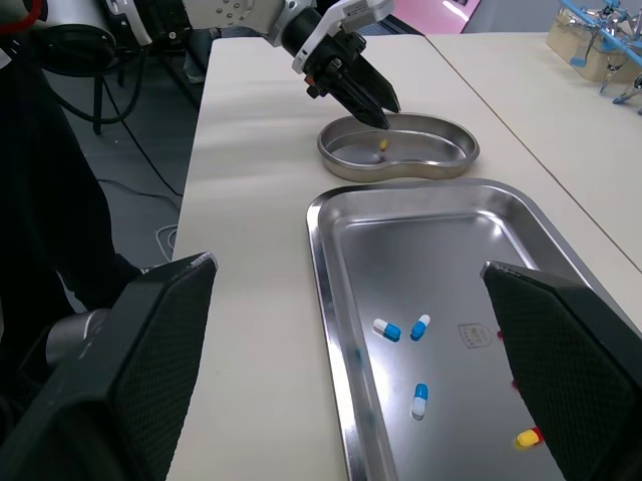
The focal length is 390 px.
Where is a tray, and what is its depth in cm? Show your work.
Position in the image: (428, 147)
Edge pixels: (319, 150), (478, 144)
Size in pixels = √((478 - 319)² + (150 - 144)²) = 159 px
Physical size ≈ 17.2 cm
Distance from the camera = focal length · physical size / size in pixels = 390 · 17.2 / 159 = 42.2 cm
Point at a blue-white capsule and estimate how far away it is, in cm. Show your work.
Position in the image: (384, 328)
Edge pixels: (374, 323), (399, 336)
Size in pixels = √((399 - 374)² + (336 - 323)²) = 28 px
Physical size ≈ 2.0 cm
Distance from the camera = focal length · physical size / size in pixels = 390 · 2.0 / 28 = 27.9 cm
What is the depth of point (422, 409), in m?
0.24
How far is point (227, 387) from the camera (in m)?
0.25
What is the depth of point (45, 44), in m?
0.32
